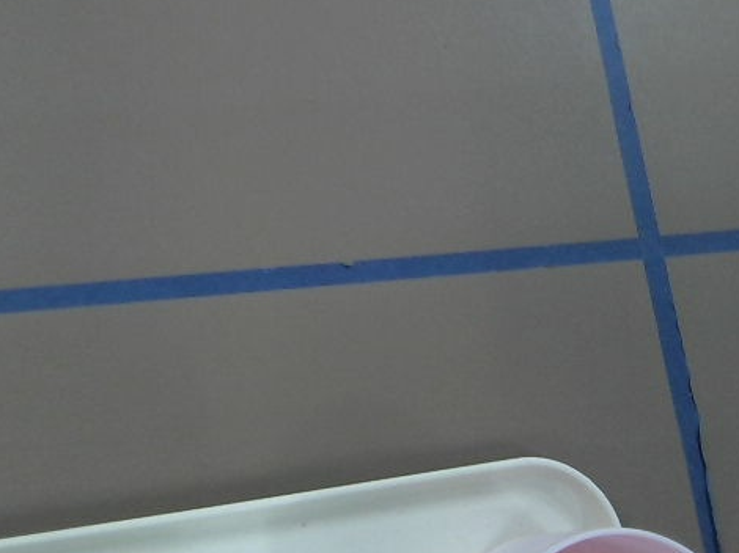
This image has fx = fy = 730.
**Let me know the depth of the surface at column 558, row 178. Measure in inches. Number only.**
12.7

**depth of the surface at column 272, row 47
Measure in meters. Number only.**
0.326

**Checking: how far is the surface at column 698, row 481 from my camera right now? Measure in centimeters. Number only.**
29.5

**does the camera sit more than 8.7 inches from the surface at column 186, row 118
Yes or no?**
Yes

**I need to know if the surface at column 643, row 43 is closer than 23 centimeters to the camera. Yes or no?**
No

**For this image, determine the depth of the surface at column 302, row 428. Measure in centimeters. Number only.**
28.7

